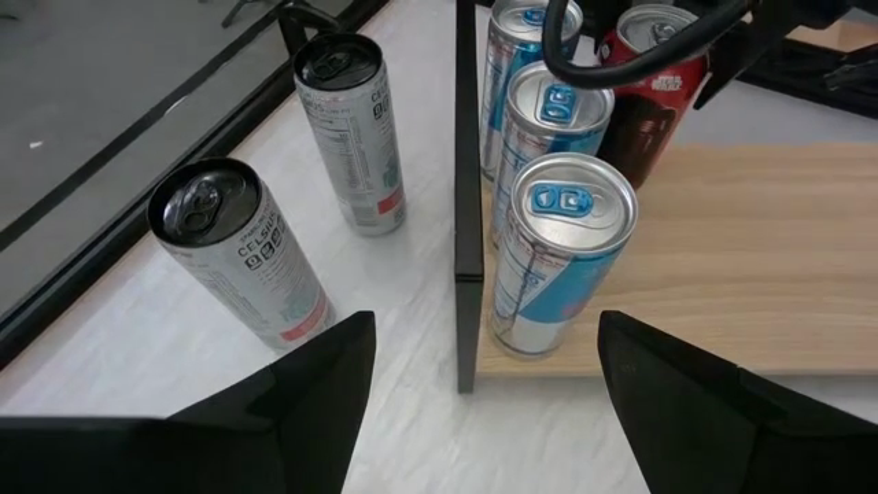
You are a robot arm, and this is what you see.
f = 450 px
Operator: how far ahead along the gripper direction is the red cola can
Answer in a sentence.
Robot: Looking down the gripper's axis, the fingertips are behind the red cola can by 168 mm.
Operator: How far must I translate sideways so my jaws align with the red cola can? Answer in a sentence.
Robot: Measured sideways from the fingers, the position of the red cola can is 109 mm to the right.
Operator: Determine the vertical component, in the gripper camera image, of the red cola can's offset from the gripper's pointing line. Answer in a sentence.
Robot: In the wrist camera image, the vertical offset of the red cola can from the gripper's pointing line is 50 mm up.
